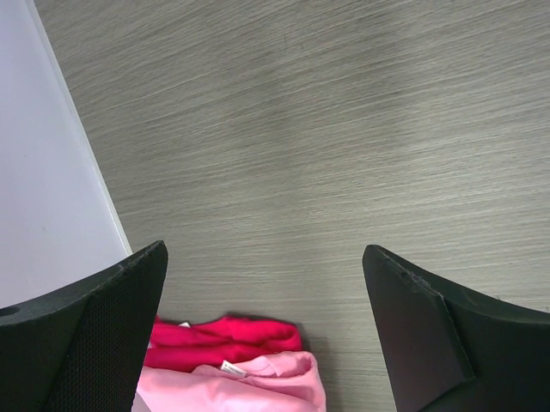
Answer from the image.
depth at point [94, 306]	86 millimeters
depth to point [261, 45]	297 millimeters
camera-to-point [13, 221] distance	366 millimeters
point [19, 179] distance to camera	376 millimeters
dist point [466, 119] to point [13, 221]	458 millimeters
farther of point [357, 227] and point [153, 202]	Point [153, 202]
